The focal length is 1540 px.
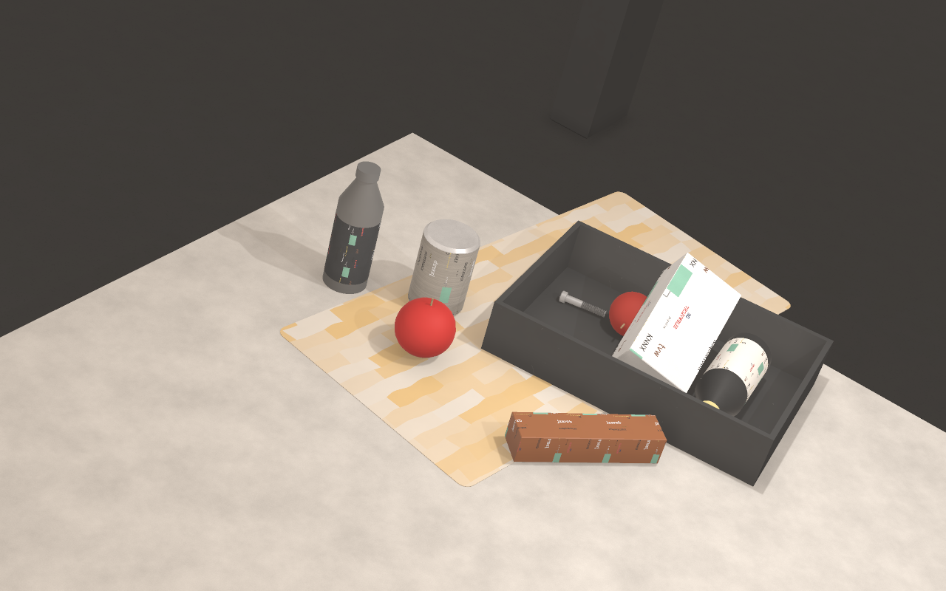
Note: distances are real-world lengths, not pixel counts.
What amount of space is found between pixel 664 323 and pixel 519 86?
7.778 feet

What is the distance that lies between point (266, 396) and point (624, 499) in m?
0.433

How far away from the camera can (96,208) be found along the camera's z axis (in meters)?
3.290

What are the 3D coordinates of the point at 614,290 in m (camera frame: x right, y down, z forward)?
(0.196, -0.007, 2.128)

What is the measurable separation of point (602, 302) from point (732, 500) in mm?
381

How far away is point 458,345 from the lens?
1.951 meters

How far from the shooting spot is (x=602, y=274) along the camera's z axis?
212.8 centimetres

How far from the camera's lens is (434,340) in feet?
6.145

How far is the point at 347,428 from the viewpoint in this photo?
5.825 feet

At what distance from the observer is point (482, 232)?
2.180 metres

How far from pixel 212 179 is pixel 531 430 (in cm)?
187.0

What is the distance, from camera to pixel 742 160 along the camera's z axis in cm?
413.8

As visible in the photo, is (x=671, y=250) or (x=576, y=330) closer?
(x=576, y=330)

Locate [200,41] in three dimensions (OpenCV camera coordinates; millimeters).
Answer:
(-707, -659, 3995)

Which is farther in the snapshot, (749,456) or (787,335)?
(787,335)

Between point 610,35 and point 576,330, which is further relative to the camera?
point 610,35

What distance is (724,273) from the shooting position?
87.99 inches

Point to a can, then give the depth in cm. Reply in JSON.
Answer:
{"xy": [445, 263], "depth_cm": 193.4}
